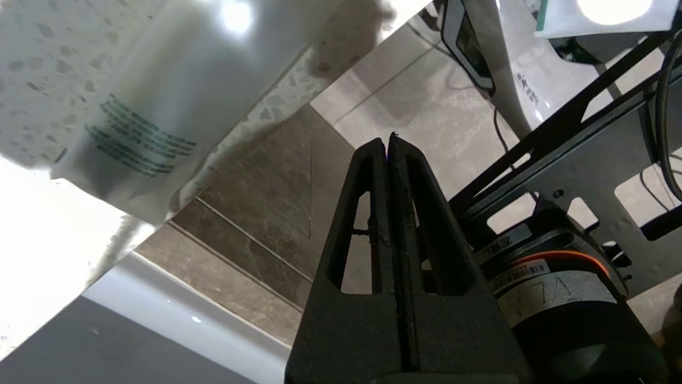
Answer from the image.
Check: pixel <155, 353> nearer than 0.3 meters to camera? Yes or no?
no
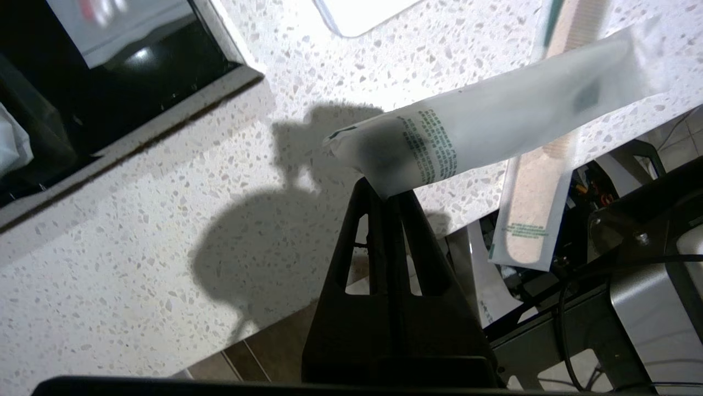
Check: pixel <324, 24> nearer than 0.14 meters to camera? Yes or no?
no
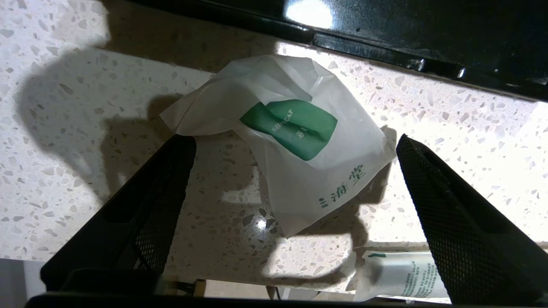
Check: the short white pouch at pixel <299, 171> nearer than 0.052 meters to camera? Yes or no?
no
